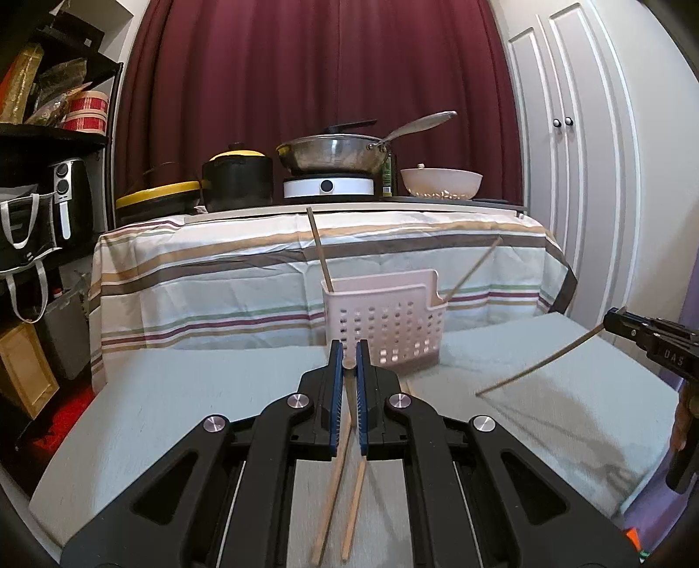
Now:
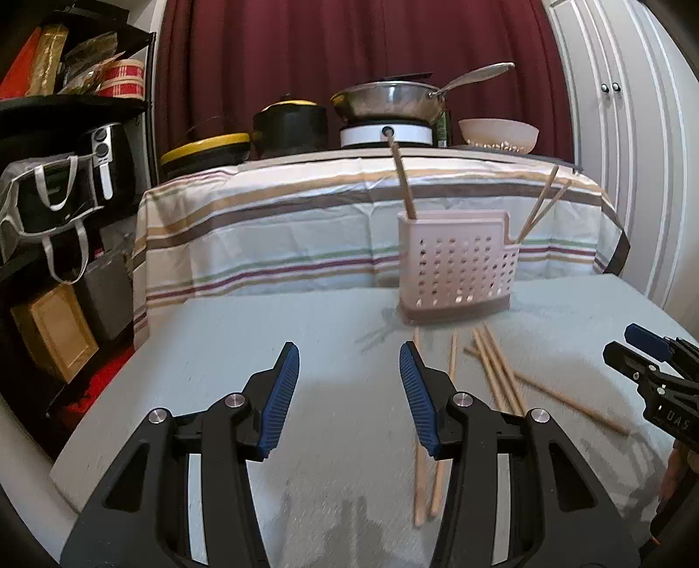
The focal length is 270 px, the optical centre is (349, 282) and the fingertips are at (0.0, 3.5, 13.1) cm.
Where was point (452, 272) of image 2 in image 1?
[374, 337]
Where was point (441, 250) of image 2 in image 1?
[361, 318]
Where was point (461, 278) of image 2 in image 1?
[384, 342]
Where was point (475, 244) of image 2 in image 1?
[397, 309]
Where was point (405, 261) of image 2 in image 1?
[327, 328]
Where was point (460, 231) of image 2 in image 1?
[380, 299]
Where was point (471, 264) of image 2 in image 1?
[393, 328]
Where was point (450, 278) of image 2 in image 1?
[372, 342]
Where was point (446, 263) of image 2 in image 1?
[367, 329]
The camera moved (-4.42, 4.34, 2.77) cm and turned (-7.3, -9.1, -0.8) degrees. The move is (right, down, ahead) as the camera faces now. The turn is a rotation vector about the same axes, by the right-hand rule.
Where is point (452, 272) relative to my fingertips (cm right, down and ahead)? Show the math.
Match in image 1: (374, 337)
Lens distortion: too large to triangulate
Estimated depth ≈ 34.0 cm
Right of the camera ≈ 13.7 cm
Down from the camera ≈ -1.2 cm
From the fingertips = (right, down, depth) - fingertips = (13.7, -1.2, 34.0) - (0.0, 3.5, 13.1) = (13.7, -4.7, 20.9) cm
If I closed now, would that point be between the fingertips? no
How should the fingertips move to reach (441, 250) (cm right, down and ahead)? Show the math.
Match in image 1: (361, 318)
Lens distortion: too large to triangulate
Estimated depth ≈ 32.6 cm
Right of the camera ≈ 11.6 cm
Down from the camera ≈ -4.0 cm
From the fingertips = (right, down, depth) - fingertips = (11.6, -4.0, 32.6) - (0.0, 3.5, 13.1) = (11.6, -7.5, 19.5) cm
If I closed now, would that point be between the fingertips? no
